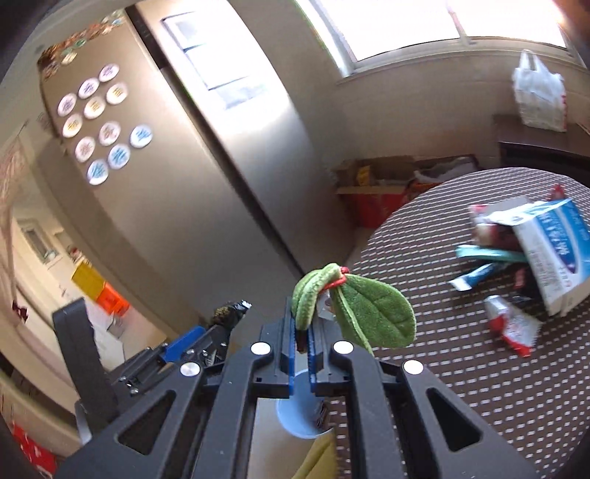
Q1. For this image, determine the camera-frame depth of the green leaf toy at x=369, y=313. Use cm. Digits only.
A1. 12

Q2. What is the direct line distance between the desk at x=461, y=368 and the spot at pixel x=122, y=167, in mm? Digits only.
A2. 846

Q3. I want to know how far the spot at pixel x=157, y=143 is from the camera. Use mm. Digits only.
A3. 569

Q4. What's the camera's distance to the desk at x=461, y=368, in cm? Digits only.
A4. 14

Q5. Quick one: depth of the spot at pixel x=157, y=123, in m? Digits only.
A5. 0.55

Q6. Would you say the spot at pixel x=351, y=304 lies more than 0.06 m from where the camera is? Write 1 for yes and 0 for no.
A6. 1

